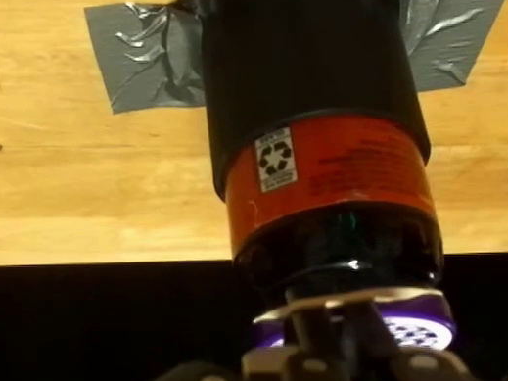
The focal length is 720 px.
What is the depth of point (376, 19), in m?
0.25
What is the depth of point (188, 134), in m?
0.36
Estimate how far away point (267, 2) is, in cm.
24.9
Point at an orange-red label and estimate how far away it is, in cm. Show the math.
Location: (335, 159)
Opposite edges: (225, 195), (420, 156)
Size in the image = sqrt((420 - 225)^2 + (195 - 156)^2) = 199 px
True size: about 6.6 cm
Depth = focal length * true size / size in the image = 720 * 6.6 / 199 = 23.9 cm
